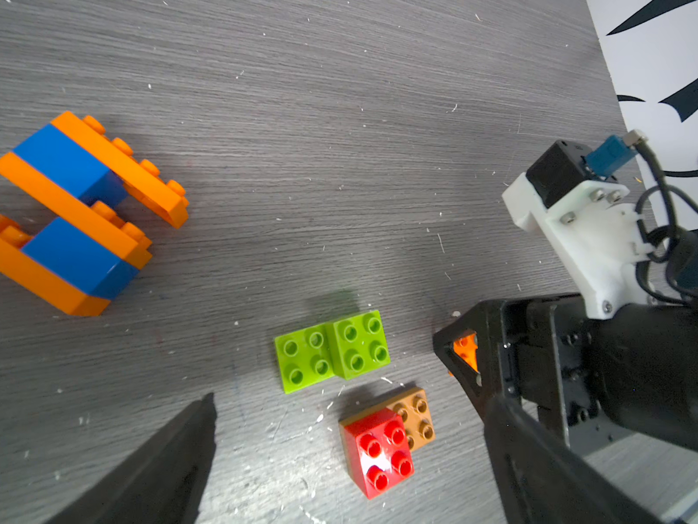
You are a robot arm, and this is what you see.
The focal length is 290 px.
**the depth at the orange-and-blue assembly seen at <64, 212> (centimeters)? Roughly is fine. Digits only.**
13

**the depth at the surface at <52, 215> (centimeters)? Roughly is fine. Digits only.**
15

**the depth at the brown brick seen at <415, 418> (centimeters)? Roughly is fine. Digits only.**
20

